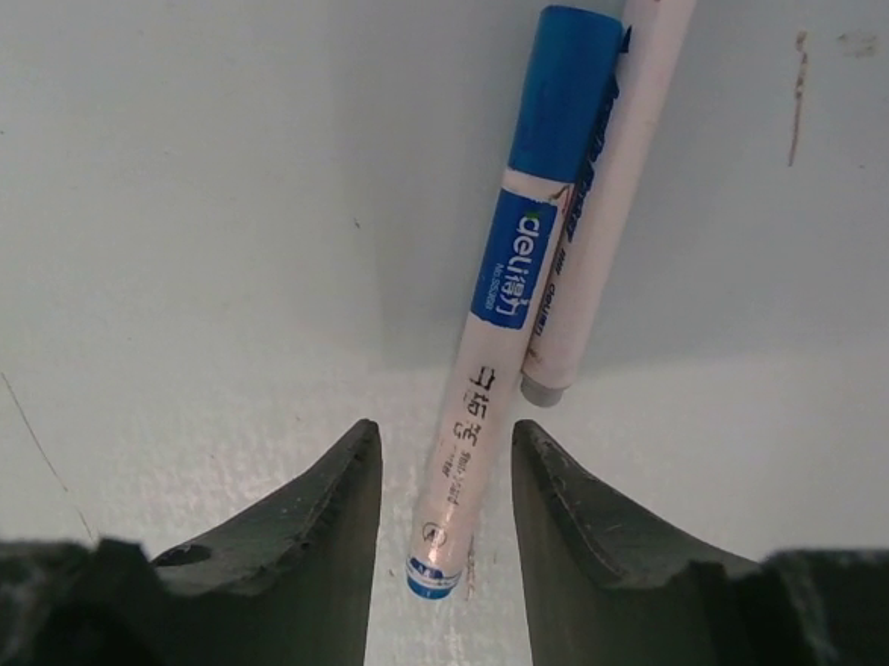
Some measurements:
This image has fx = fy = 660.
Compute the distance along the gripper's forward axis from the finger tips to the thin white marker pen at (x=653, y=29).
4.3 centimetres
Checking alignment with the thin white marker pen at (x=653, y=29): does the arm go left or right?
right
